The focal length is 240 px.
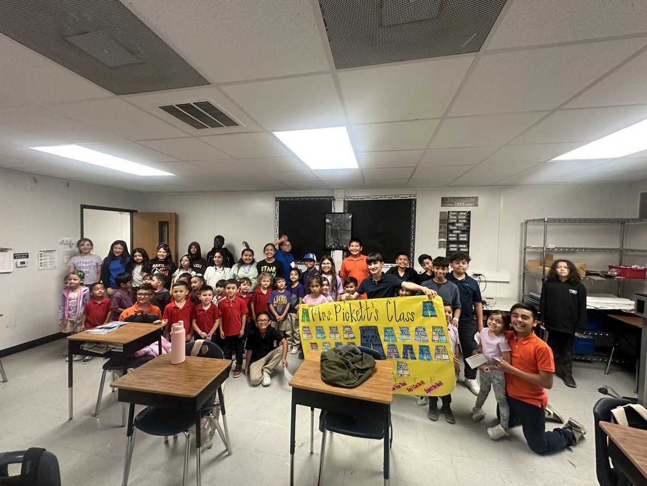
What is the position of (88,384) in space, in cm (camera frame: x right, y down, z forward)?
(-270, 162, 277)

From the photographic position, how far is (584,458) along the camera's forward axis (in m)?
1.89

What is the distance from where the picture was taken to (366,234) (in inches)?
187

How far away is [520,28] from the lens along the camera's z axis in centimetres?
99

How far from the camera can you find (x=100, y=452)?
190 cm

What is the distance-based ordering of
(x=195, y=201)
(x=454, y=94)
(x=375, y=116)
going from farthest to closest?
(x=195, y=201) → (x=375, y=116) → (x=454, y=94)

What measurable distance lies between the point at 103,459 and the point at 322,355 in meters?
1.89

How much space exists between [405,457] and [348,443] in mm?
446

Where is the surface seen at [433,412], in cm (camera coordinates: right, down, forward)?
(104, 160, 229)

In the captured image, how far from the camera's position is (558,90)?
1.41m

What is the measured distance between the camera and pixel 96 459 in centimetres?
184

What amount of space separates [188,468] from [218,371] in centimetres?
82

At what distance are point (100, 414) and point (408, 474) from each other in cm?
280

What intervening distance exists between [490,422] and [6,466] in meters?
3.23

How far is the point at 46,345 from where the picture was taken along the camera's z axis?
12.5ft

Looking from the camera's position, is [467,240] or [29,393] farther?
[467,240]

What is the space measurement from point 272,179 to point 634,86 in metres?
3.68

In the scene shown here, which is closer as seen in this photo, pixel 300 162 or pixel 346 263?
pixel 300 162

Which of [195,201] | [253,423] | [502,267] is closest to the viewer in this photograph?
[253,423]

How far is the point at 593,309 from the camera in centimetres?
322

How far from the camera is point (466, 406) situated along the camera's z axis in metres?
2.49

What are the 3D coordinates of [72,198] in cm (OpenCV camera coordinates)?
(-438, -78, 423)
